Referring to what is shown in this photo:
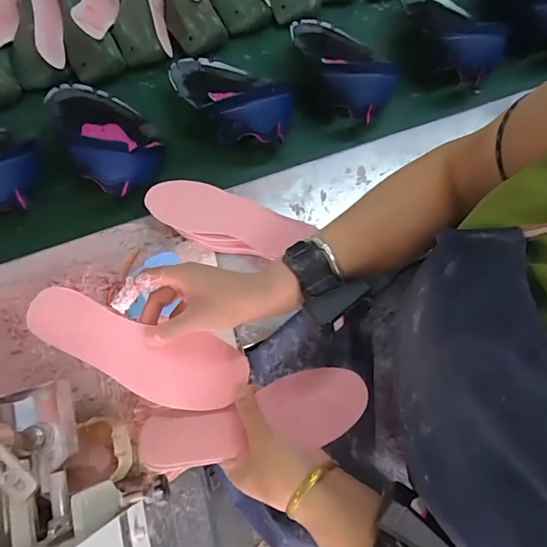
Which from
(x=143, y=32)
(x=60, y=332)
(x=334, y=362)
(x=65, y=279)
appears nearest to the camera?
(x=60, y=332)

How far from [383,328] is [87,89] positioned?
641mm

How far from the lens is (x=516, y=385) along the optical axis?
21.7 cm

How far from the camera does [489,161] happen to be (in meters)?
0.36

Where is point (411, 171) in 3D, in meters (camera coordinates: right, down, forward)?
(0.134, -0.099, 0.409)

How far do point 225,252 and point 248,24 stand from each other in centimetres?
45.1

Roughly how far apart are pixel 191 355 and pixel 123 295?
3.55 inches

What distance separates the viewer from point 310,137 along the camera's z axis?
697 mm

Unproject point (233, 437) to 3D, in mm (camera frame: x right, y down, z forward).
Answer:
(-39, 160, 410)

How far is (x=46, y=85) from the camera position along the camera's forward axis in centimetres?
74.7

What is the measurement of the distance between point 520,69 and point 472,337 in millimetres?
730

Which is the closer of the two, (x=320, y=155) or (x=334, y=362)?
(x=334, y=362)

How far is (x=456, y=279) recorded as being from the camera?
0.27 metres

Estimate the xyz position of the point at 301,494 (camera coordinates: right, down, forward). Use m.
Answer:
(0.024, 0.184, 0.348)

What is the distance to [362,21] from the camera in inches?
31.50

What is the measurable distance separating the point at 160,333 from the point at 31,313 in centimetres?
12.4

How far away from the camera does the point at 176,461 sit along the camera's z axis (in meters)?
0.40

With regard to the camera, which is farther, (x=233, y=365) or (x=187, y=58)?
(x=187, y=58)

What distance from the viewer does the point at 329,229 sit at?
0.42 m

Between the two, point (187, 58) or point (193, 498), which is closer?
point (193, 498)

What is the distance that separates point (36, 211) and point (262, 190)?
1.220 ft

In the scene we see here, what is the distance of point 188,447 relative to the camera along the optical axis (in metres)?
0.41

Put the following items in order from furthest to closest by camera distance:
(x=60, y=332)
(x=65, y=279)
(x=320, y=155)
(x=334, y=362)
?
(x=320, y=155)
(x=65, y=279)
(x=334, y=362)
(x=60, y=332)
